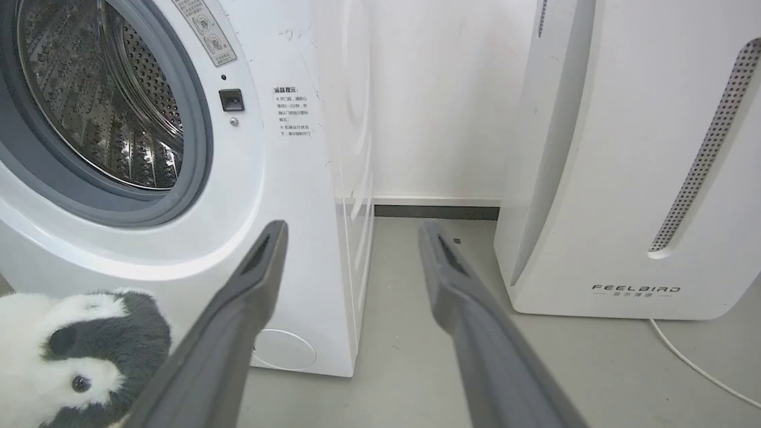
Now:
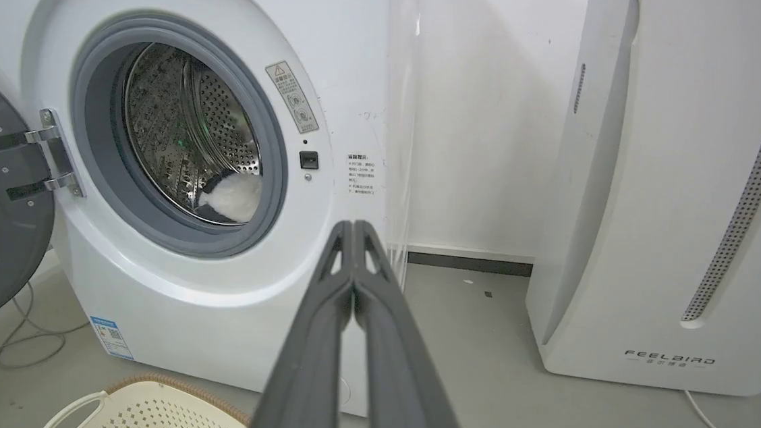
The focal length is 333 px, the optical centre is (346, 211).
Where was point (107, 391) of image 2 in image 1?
hidden
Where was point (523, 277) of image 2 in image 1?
[490, 221]
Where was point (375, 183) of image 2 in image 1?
[311, 122]
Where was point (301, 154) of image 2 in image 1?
[222, 93]
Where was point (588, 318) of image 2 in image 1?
[555, 256]
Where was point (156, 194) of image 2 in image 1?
[76, 161]
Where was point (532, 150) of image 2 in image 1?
[496, 86]
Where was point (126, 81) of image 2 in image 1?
[13, 26]
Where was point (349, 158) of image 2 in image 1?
[275, 92]
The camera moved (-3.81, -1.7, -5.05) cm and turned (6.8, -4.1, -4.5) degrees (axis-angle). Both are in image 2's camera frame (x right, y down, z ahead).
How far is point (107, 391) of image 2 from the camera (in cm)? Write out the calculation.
Match in image 1: hidden, so can't triangulate
Depth ≈ 48.9 cm
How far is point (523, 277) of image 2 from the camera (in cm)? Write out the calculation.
Match in image 1: (490, 221)
Lens distortion: small
Corrected for the turn = (490, 221) rotated by (-6.8, 4.1, 4.5) degrees = (518, 275)
Shift in x = 518 - 523 = -5 px, too small to triangulate
Depth ≈ 94.8 cm
